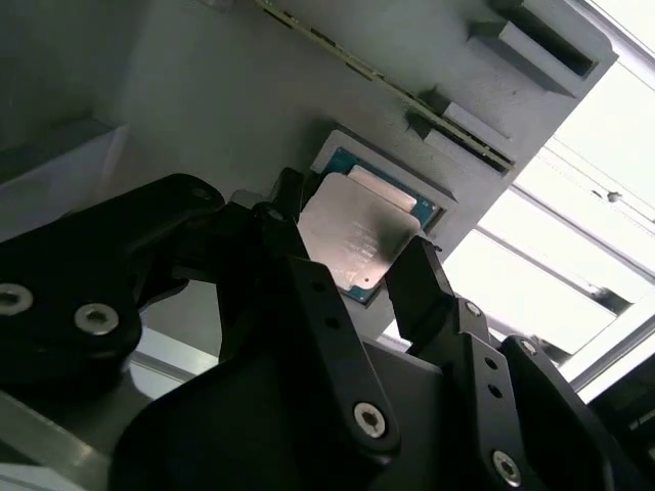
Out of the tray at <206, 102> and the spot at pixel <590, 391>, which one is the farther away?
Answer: spot at pixel <590, 391>
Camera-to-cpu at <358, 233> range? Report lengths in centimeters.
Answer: 15.9
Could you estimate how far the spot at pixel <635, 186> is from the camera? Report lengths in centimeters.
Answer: 17.3
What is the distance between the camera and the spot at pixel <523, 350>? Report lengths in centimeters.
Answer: 10.8
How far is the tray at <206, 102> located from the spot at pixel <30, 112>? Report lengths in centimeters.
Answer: 6.8
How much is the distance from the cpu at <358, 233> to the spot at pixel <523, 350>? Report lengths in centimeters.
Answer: 7.3
